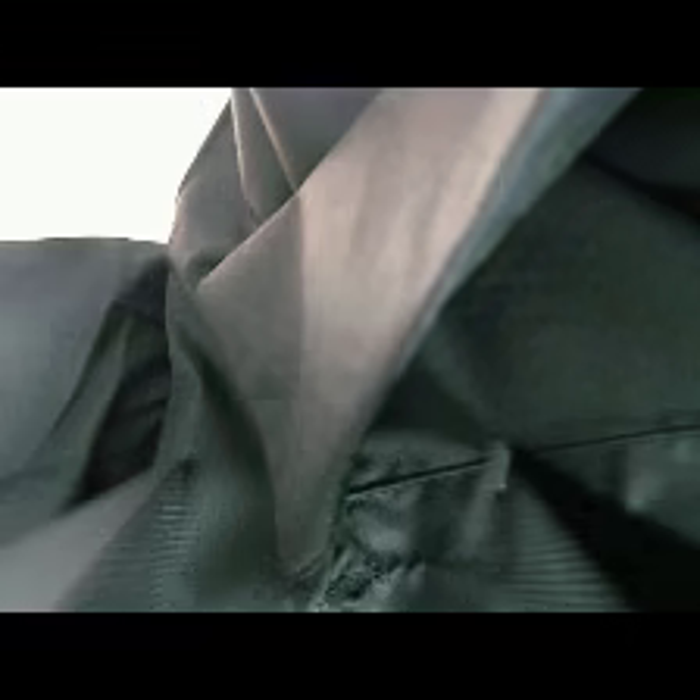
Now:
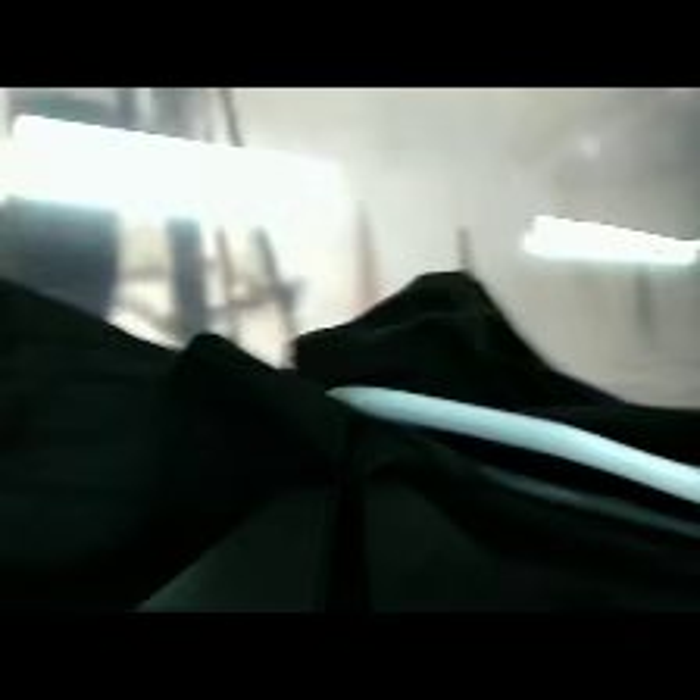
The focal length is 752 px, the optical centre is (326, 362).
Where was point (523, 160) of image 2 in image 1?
out of view
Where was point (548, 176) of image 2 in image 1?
out of view
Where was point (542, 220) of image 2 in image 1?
out of view
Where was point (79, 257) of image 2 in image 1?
out of view
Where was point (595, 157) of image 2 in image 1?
out of view
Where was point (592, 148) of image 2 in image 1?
out of view
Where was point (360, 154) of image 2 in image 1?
out of view
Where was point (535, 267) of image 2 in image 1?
out of view
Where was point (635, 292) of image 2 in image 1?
out of view
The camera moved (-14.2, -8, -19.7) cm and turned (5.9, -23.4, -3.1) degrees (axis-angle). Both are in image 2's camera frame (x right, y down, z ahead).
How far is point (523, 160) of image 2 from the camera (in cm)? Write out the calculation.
Same point in image 1: out of view, so can't triangulate
Depth by eye: about 45.1 cm
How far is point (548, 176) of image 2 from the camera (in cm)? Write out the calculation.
Same point in image 1: out of view, so can't triangulate
Depth by eye: about 45.8 cm
